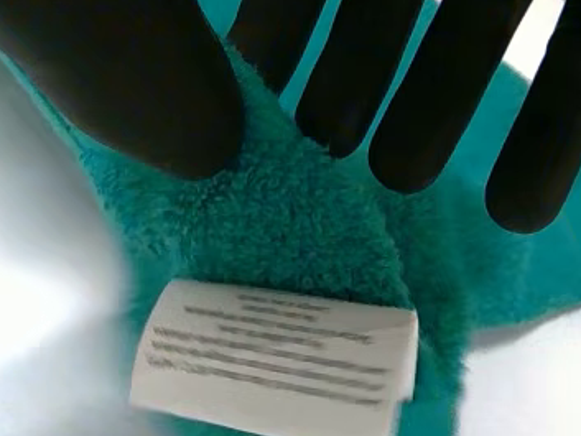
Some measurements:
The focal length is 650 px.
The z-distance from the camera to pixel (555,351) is 0.255 m.
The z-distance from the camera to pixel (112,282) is 0.190 m.
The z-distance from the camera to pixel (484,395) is 0.225 m.
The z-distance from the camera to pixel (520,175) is 0.127 m.
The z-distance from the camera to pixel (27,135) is 0.210 m.
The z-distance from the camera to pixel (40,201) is 0.197 m.
